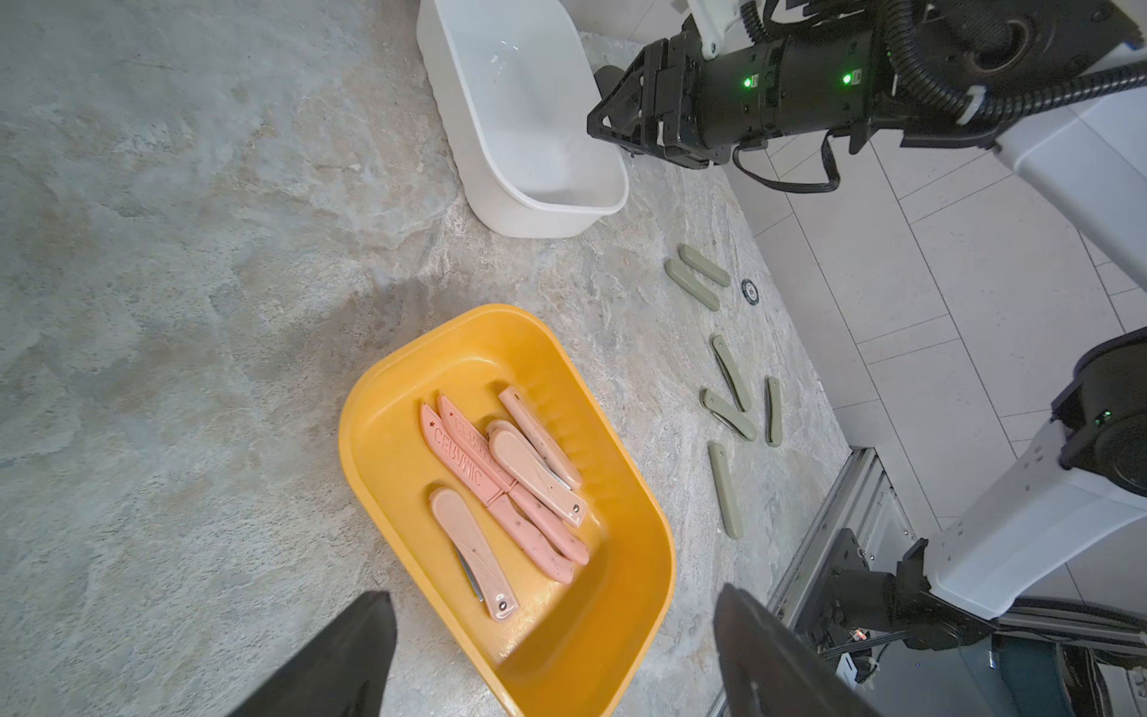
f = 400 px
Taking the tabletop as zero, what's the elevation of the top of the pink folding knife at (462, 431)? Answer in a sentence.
Measured up from the tabletop, the highest point of the pink folding knife at (462, 431) is at 0.017 m.

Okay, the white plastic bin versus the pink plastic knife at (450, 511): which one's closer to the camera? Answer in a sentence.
Between the white plastic bin and the pink plastic knife at (450, 511), the one more in the foreground is the pink plastic knife.

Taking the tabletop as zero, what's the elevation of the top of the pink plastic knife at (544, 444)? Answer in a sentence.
The top of the pink plastic knife at (544, 444) is 0.020 m above the tabletop.

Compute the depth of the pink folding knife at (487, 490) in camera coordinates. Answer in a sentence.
The picture puts the pink folding knife at (487, 490) at a depth of 0.290 m.

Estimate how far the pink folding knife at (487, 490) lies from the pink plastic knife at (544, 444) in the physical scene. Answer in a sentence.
The vector from the pink plastic knife at (544, 444) to the pink folding knife at (487, 490) has a length of 0.054 m.

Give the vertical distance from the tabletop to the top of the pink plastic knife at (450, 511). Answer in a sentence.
The top of the pink plastic knife at (450, 511) is 0.017 m above the tabletop.

